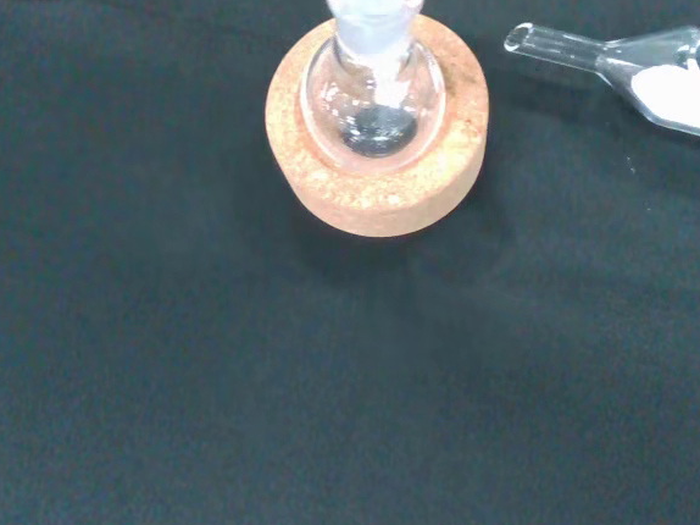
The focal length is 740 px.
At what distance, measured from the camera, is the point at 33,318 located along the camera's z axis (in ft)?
0.930

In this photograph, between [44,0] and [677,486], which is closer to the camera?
[677,486]

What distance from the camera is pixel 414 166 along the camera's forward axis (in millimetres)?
255

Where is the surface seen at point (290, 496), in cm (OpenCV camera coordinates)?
(-2.0, 7.9, 25.3)

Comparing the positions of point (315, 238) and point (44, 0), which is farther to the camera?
point (44, 0)

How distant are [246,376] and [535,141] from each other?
139mm

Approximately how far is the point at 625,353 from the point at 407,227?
8.7 cm

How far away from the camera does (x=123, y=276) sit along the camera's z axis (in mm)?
284

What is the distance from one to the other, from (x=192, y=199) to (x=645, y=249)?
0.556 feet

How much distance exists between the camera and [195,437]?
263 millimetres

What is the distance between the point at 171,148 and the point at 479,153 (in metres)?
0.122

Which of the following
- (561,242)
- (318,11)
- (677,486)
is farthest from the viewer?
(318,11)

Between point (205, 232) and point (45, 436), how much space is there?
92 millimetres

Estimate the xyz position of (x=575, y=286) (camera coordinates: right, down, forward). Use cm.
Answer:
(8.0, 0.8, 26.4)

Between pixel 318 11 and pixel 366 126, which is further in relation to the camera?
pixel 318 11

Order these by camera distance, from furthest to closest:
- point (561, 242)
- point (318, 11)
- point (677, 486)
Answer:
point (318, 11)
point (561, 242)
point (677, 486)

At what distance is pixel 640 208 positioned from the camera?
0.884ft

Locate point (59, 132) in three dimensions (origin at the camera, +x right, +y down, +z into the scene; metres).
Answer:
(-0.117, -0.053, 0.306)

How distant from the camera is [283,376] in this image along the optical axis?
0.266 m

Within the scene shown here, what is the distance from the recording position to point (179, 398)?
0.879 ft

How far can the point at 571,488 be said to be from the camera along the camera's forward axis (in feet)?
0.801

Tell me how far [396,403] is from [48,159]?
0.558 feet

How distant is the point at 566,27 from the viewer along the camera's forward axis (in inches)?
11.61
